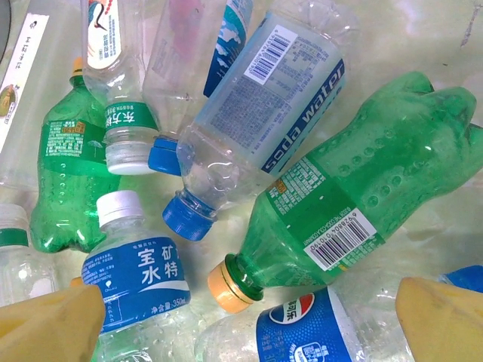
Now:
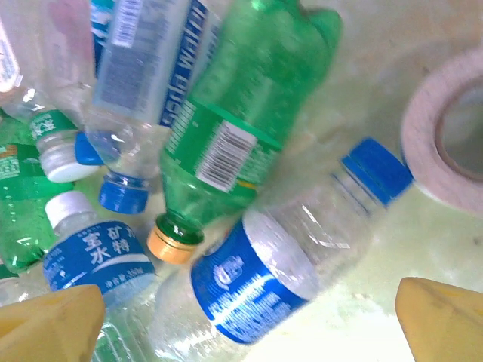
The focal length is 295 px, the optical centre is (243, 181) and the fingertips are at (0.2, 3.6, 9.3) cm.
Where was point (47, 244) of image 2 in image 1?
[86, 236]
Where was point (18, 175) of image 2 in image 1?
[79, 155]
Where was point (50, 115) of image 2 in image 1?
[133, 107]
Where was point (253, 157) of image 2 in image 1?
[363, 247]
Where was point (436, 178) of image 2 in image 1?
out of view
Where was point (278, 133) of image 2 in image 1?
[392, 229]
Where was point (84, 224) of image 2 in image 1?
[137, 232]
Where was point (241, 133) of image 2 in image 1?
[365, 223]
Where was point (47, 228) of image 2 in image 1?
[91, 220]
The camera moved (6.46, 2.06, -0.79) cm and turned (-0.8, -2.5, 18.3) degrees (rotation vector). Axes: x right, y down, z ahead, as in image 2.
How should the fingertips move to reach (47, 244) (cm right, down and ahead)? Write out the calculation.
Same point in image 1: (86, 236)
Lens distortion: small
With the camera's turn undone = (86, 236) rotated by (0.8, 2.5, -18.3) degrees = (126, 274)
Parallax in x = 126 - 47 = 79 px
Pixels from centre = 126 - 243 = -117 px
Depth = (focal length * move right - pixels from centre * move ahead) / parallax = (295 * 6.46 - (-117) * (-0.79)) / 79 = (1905.7 - 92.43) / 79 = 1813.27 / 79 = 23.0 cm
Right of the camera ≈ -15.5 cm
Down from the camera ≈ 5.0 cm
Offset = (right, down, depth) - fingertips = (-15.5, 5.0, 23.0) - (0.2, 3.6, 9.3) = (-15.7, 1.4, 13.7) cm
Between the fingers? no
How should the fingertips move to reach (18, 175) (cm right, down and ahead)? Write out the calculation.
Same point in image 1: (79, 155)
Lens distortion: small
With the camera's turn undone = (79, 155) rotated by (0.8, 2.5, -18.3) degrees = (95, 201)
Parallax in x = 95 - 18 = 77 px
Pixels from centre = 95 - 243 = -148 px
Depth = (focal length * move right - pixels from centre * move ahead) / parallax = (295 * 6.46 - (-148) * (-0.79)) / 77 = (1905.7 - 116.92) / 77 = 1788.78 / 77 = 23.2 cm
Right of the camera ≈ -18.0 cm
Down from the camera ≈ -0.5 cm
Offset = (right, down, depth) - fingertips = (-18.0, -0.5, 23.2) - (0.2, 3.6, 9.3) = (-18.2, -4.1, 13.9) cm
Between the fingers? no
